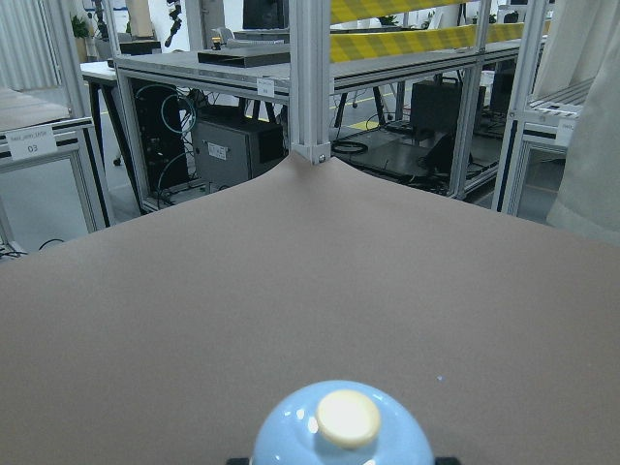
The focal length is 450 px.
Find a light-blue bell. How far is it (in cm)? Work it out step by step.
Location: (345, 426)
Endpoints: (264, 422), (417, 422)
Apparent size = 417 - 264 = 153 px
Physical size ≈ 5.3 cm
Depth = focal length * physical size / apparent size = 450 * 5.3 / 153 = 15.6 cm
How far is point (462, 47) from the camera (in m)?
1.979
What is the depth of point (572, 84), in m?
1.201
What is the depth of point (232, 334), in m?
0.264
